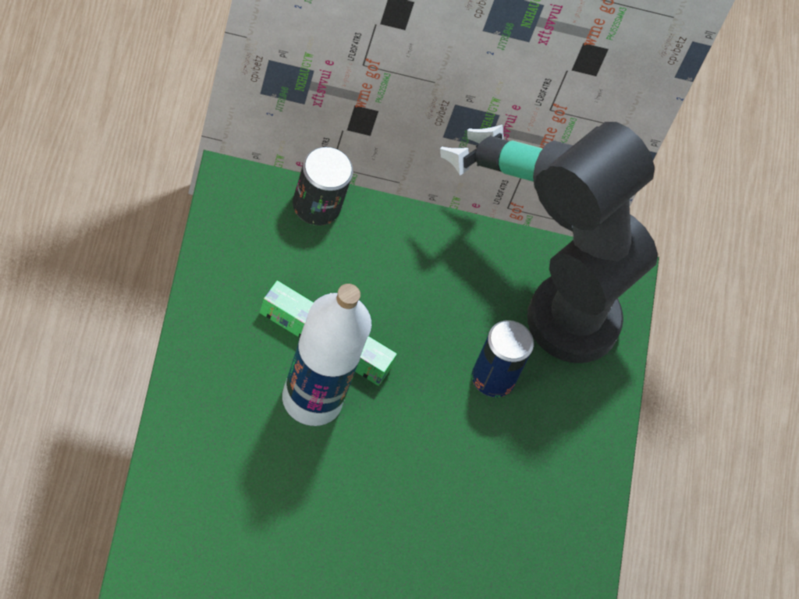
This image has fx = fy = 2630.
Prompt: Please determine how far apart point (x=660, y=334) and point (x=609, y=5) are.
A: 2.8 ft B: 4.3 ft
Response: A

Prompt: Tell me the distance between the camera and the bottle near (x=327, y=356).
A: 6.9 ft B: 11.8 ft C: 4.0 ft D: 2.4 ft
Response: B

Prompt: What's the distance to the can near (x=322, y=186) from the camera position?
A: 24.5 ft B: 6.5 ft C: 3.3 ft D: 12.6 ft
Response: D

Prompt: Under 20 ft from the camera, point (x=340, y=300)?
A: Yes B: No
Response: A

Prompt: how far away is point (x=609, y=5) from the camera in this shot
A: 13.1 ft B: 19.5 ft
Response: A

